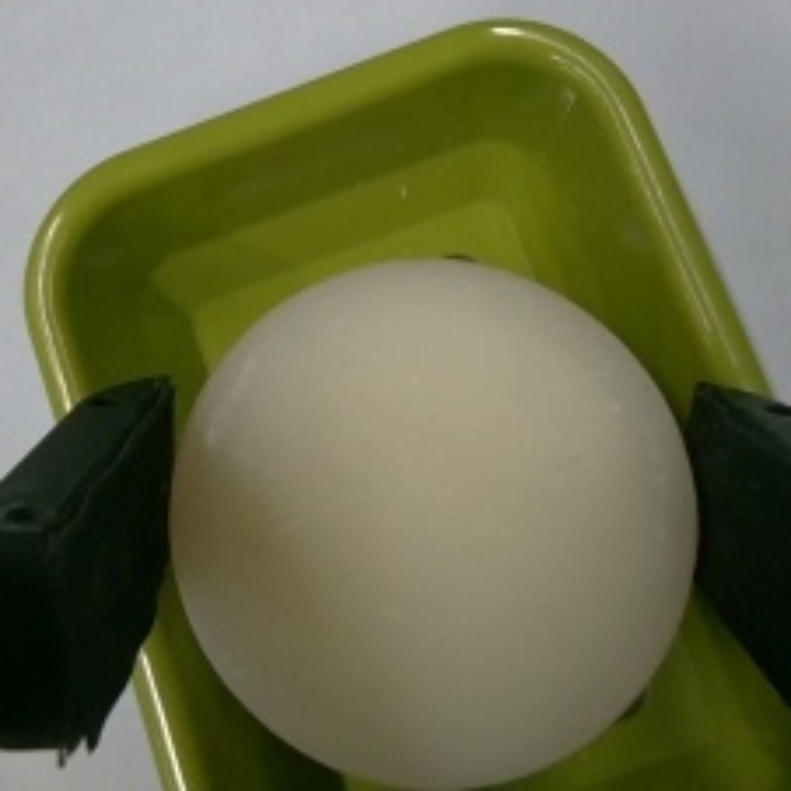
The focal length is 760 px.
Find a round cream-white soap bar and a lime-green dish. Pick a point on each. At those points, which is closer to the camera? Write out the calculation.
Round cream-white soap bar: at (432, 523), depth ≈ 7.5 cm
Lime-green dish: at (470, 148), depth ≈ 12.5 cm
Compare the depths: 7.5 < 12.5
Answer: round cream-white soap bar
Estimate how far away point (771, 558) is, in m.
0.07
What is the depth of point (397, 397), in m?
0.08
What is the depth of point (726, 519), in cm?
8.0
